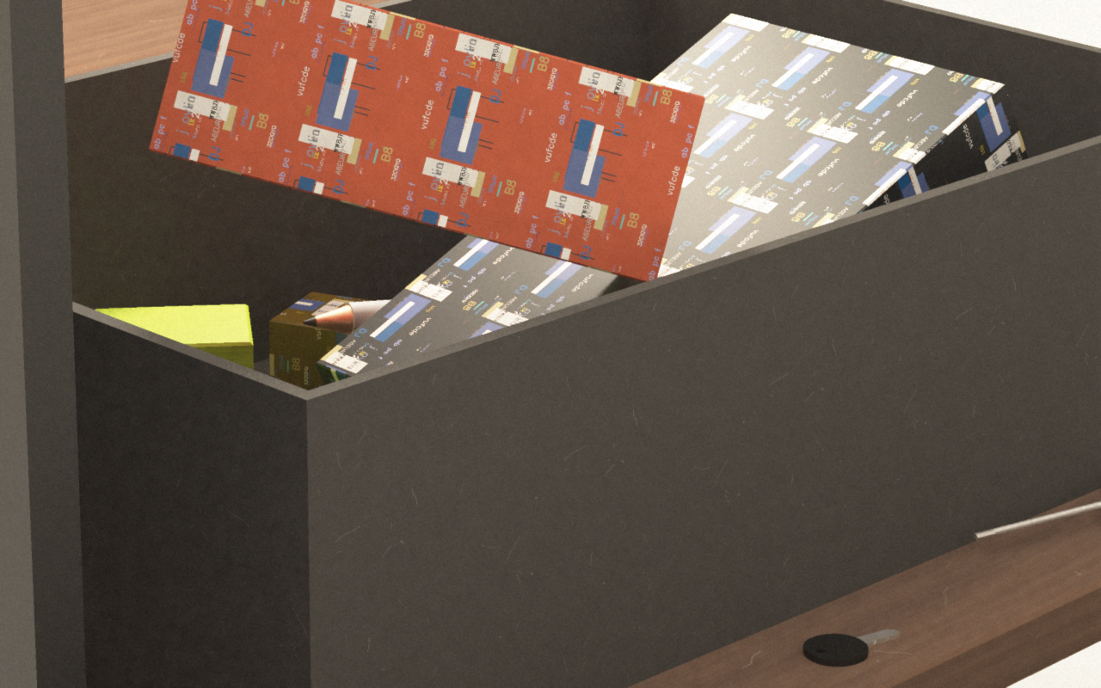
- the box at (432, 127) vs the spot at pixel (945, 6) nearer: the box at (432, 127)
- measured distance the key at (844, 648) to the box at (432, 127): 1 ft
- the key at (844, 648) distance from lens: 5 ft
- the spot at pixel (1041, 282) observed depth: 6 ft
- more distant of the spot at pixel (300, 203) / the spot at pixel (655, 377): the spot at pixel (300, 203)
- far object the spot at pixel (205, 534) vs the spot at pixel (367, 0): the spot at pixel (367, 0)
